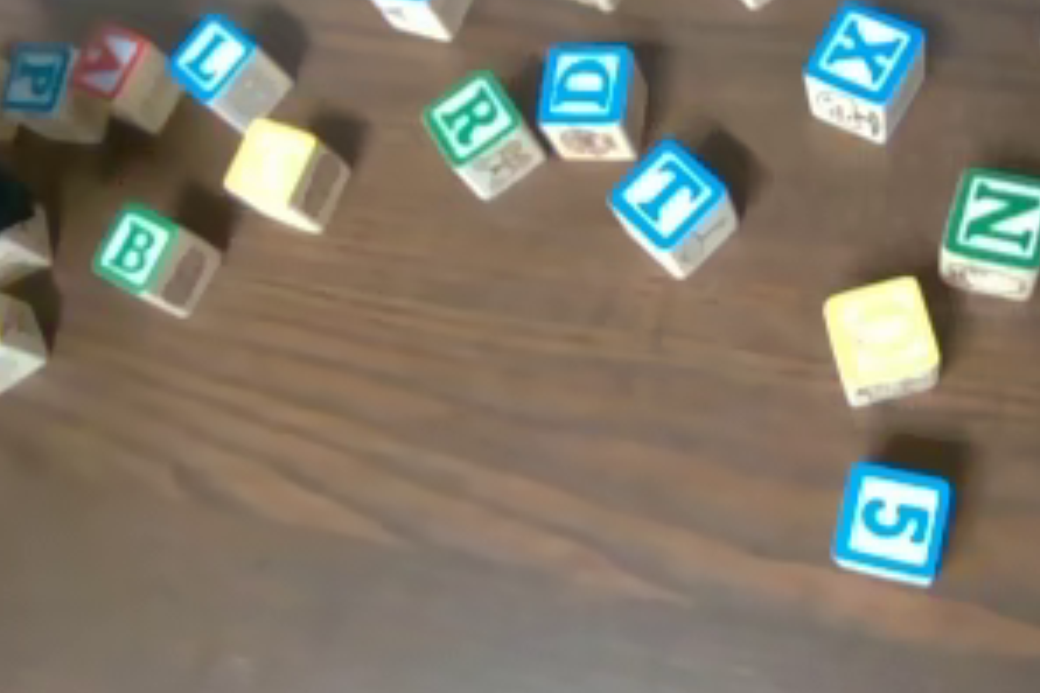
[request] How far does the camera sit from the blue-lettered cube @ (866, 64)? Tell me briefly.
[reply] Estimated at 0.374 metres.
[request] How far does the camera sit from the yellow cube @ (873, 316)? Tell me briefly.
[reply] Estimated at 0.354 metres.
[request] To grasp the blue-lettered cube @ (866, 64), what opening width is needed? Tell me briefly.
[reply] Probably around 0.036 metres.
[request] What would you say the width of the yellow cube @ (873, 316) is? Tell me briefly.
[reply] I'd put it at 0.030 metres.
